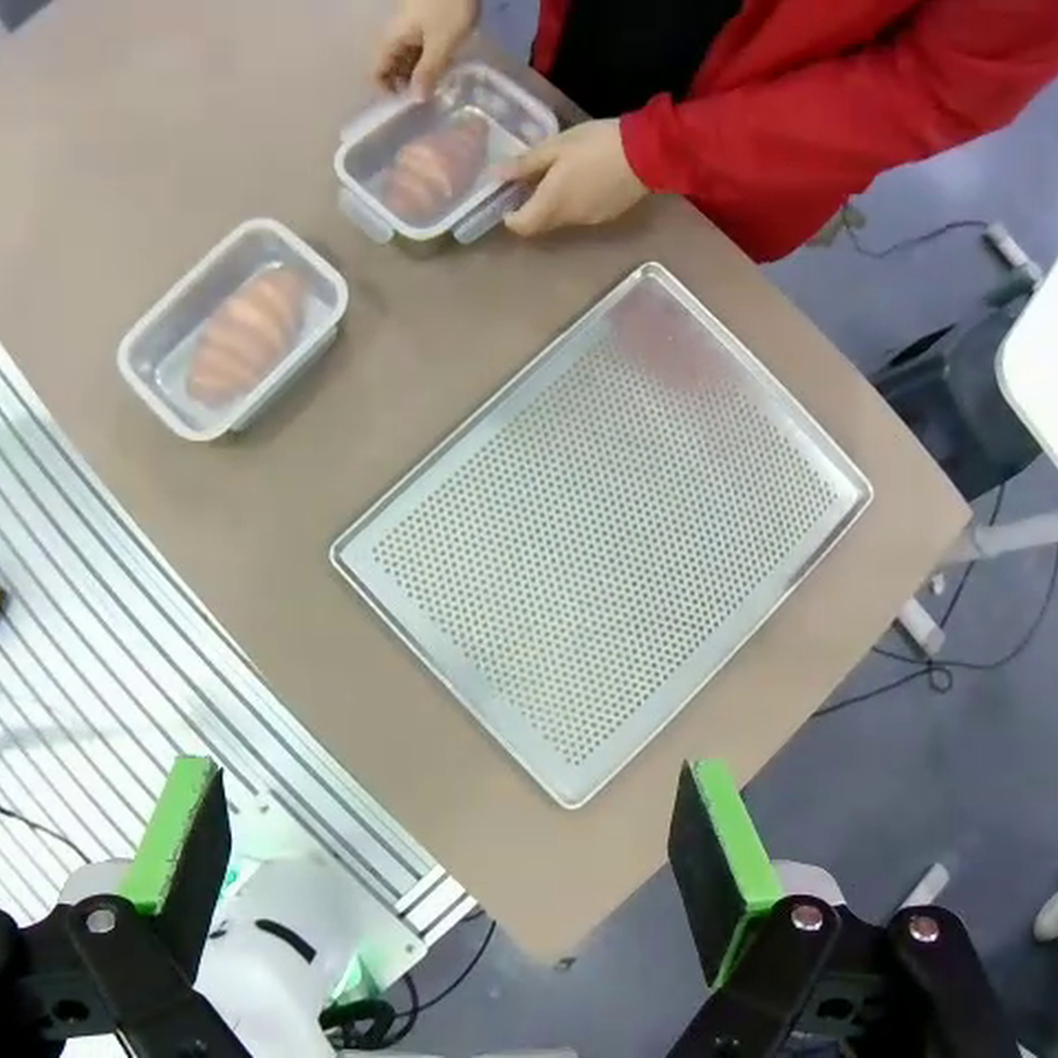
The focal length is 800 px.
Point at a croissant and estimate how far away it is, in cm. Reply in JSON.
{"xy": [254, 329], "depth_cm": 66.2}
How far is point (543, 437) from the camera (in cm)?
69.2
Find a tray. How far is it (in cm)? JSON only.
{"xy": [607, 530], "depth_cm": 68.3}
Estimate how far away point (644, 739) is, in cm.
65.4
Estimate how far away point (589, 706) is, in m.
0.666
